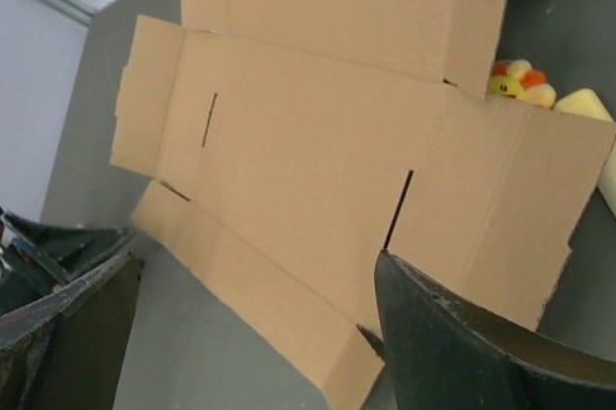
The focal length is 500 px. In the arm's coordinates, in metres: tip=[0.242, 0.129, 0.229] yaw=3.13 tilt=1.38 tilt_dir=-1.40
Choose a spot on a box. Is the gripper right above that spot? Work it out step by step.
Box: at (303, 147)
Going straight down, the gripper lands at: (505, 345)
Error right in the image ≈ -0.124 m
Error up in the image ≈ 0.174 m
Image right, in the arm's axes = (cos(yaw), sin(yaw)) = (cos(3.13), sin(3.13)) = (-1.000, 0.012)
Image up, in the arm's axes = (-sin(yaw), cos(yaw)) = (-0.012, -1.000)
Move = error right × image right + error up × image up = -0.124 × (-1.000, 0.012) + 0.174 × (-0.012, -1.000) = (0.122, -0.175) m
Target = tip + move = (0.242, 0.129) + (0.122, -0.175) = (0.364, -0.046) m
Distance to move = √(0.122² + (-0.175)²) = 0.213 m
Lined up (within 0.02 m)? 0.213 ≥ 0.02, so no
